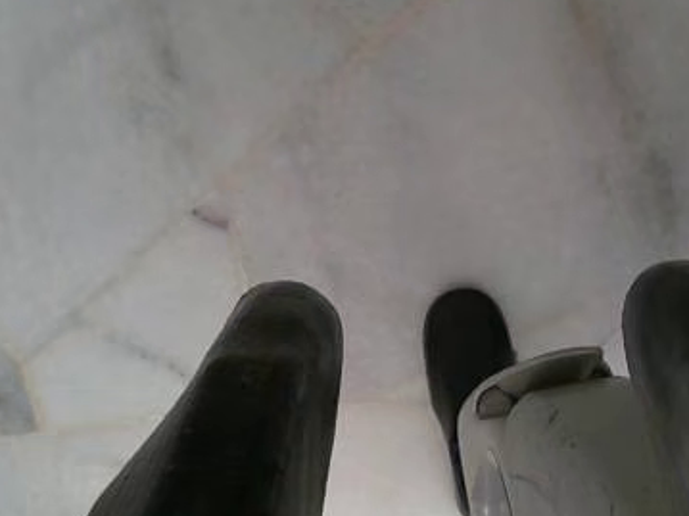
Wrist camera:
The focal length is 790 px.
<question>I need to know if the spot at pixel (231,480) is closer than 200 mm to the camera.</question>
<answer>Yes</answer>
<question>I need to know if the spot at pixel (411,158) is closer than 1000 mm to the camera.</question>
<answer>Yes</answer>
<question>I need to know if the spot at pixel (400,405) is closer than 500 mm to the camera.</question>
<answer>No</answer>
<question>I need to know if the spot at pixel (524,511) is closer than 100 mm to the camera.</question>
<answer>No</answer>
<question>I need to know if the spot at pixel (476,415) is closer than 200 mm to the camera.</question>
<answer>No</answer>
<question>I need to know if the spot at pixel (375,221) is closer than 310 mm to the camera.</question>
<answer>No</answer>
